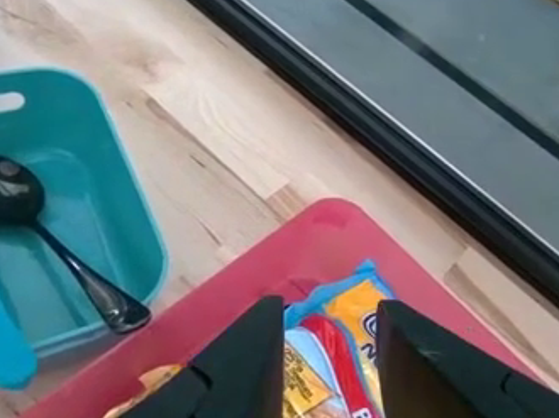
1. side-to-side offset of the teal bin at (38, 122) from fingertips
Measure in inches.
6.1 inches left
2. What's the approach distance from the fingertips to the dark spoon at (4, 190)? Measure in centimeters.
Around 18.5 centimeters
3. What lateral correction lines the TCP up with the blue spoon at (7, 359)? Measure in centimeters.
11.0 centimeters left
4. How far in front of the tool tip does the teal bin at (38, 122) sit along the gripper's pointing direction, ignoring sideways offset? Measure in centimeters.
Around 22.8 centimeters
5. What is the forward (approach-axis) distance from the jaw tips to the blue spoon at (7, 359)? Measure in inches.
Around 2.9 inches
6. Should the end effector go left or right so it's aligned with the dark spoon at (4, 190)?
Left
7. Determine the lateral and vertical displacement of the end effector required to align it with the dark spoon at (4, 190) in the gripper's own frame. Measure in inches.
6.3 inches left and 1.1 inches down
